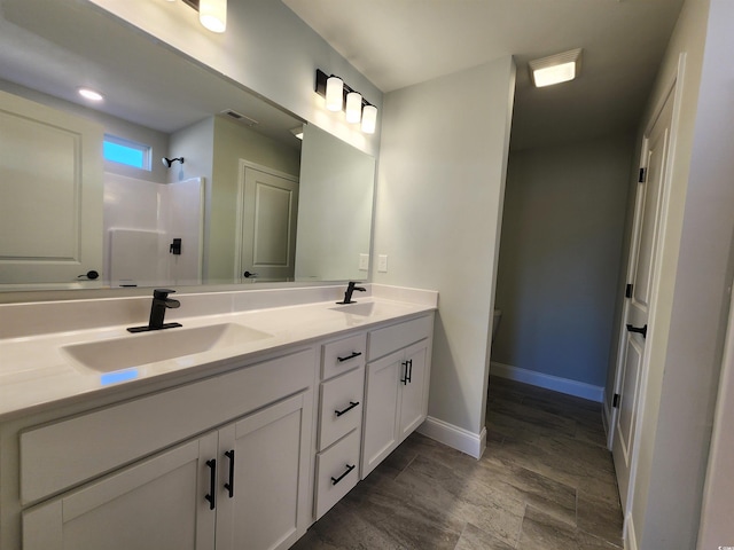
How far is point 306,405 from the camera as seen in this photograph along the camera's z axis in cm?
106

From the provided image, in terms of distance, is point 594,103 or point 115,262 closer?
point 115,262

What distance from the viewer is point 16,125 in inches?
32.9

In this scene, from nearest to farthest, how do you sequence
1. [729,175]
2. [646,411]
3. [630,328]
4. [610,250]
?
[729,175]
[646,411]
[630,328]
[610,250]

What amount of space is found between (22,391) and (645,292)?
7.23 ft

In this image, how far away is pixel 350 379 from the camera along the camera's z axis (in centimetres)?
125

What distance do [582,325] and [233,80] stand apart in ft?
10.3

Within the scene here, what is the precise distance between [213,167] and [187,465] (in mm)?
1081

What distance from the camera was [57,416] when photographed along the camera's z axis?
0.56 meters

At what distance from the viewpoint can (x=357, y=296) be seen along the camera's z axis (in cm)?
208

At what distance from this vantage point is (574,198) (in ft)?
8.87

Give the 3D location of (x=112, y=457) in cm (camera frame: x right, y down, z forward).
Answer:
(-53, 38, 62)

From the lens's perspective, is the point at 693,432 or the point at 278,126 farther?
the point at 278,126

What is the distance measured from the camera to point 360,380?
1320 mm

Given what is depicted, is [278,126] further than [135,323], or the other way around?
[278,126]

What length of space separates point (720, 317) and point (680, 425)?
1.21 feet

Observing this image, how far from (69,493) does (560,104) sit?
2.97 m

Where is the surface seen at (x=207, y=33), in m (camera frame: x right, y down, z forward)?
(-0.63, -0.96, 1.19)

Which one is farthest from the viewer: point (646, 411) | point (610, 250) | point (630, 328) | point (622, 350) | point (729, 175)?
point (610, 250)

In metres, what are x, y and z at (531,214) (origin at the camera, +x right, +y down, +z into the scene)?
(1.59, -0.58, 2.90)

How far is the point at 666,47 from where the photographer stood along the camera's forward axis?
1.50 m

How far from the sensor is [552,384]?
2799 millimetres

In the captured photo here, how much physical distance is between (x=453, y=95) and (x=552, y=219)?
163 cm
